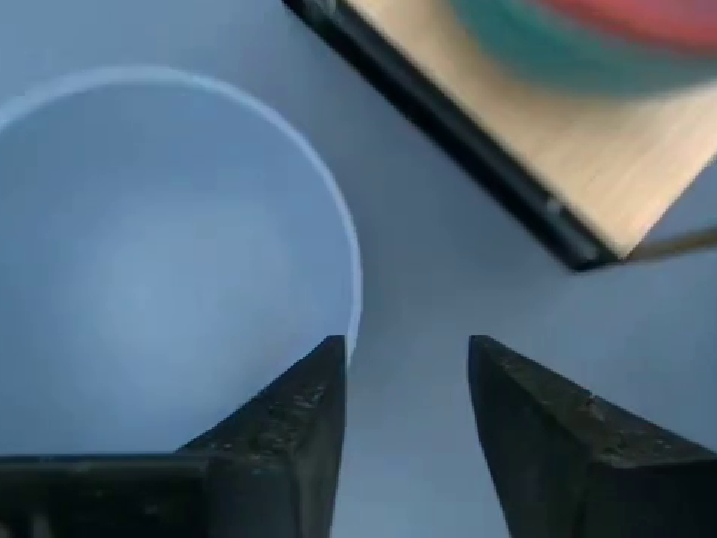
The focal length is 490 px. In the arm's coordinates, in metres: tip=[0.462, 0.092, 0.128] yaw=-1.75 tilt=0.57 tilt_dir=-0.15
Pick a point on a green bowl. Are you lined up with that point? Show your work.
Green bowl: pixel (560, 53)
Where the gripper would land: (393, 369)
Offset right in the image: about 0.050 m
Offset up in the image: about 0.094 m
Image right, in the arm's axes = (cos(yaw), sin(yaw)) = (cos(-1.75), sin(-1.75)) = (-0.178, -0.984)
Image up, in the arm's axes = (-sin(yaw), cos(yaw)) = (0.984, -0.178)
Move = offset right * image right + offset up * image up = 0.050 * (-0.178, -0.984) + 0.094 * (0.984, -0.178) = (0.084, -0.066) m
Target = tip + move = (0.462, 0.092) + (0.084, -0.066) = (0.546, 0.026) m
Distance to move = sqrt(0.084^2 + (-0.066)^2) = 0.107 m
Lined up (within 0.02 m)? 0.107 >= 0.02, so no
